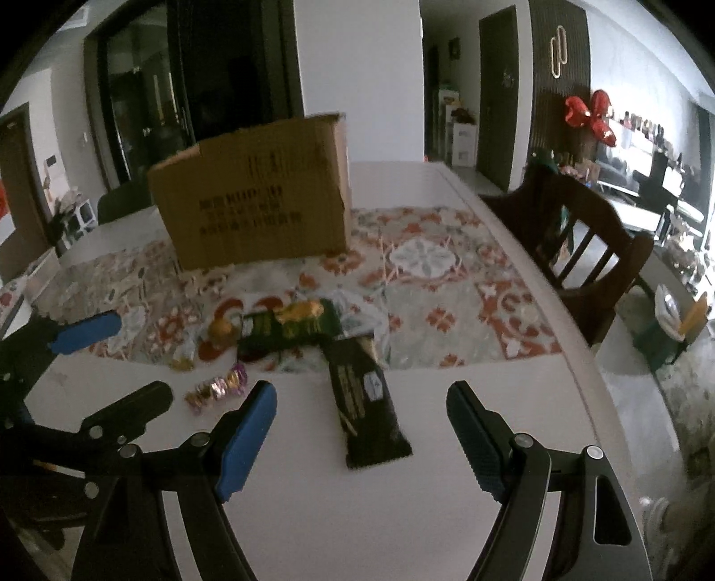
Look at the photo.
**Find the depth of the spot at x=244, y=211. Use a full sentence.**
The distance between the lens and the spot at x=244, y=211 is 26.7 centimetres.

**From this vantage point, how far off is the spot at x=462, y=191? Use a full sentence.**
Looking through the camera, the spot at x=462, y=191 is about 44.9 centimetres away.

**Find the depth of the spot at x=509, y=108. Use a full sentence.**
In this image, the depth of the spot at x=509, y=108 is roughly 188.1 centimetres.

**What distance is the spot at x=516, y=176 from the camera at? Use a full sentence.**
From the lens, the spot at x=516, y=176 is about 206.4 centimetres away.

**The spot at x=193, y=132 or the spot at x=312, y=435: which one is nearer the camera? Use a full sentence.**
Between the spot at x=193, y=132 and the spot at x=312, y=435, the one more in the foreground is the spot at x=312, y=435.

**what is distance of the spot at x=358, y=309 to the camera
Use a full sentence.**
In this image, the depth of the spot at x=358, y=309 is roughly 24.7 centimetres.

